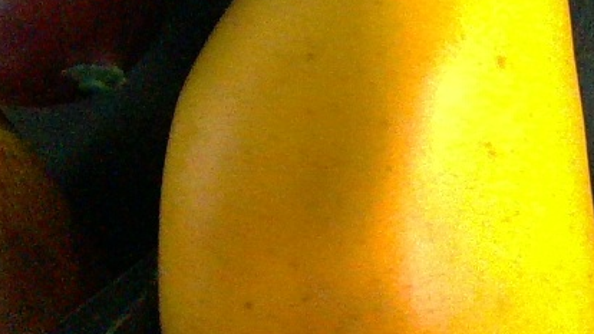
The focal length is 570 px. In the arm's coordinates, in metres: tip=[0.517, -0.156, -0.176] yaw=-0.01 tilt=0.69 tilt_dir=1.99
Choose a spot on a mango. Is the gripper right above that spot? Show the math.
Mango: at (382, 191)
Going straight down, the gripper lands at: (427, 254)
Gap right in the picture ≈ 0.005 m, after correcting for the viewing angle (in raw pixels, the point is left of the landing spot)
Gap up in the picture ≈ 0.011 m
Picture right, in the arm's axes = (cos(yaw), sin(yaw)) = (cos(-0.01), sin(-0.01)) = (1.000, -0.010)
Picture up, in the arm's axes = (-sin(yaw), cos(yaw)) = (0.010, 1.000)
Move = gap right × picture right + gap up × picture up = 0.005 × (1.000, -0.010) + 0.011 × (0.010, 1.000) = (0.005, 0.011) m
Goal = tip + move = (0.517, -0.156) + (0.005, 0.011) = (0.522, -0.145) m
Distance to move = √(0.005² + 0.011²) = 0.012 m
Lined up (within 0.02 m)? 0.012 < 0.02, so yes
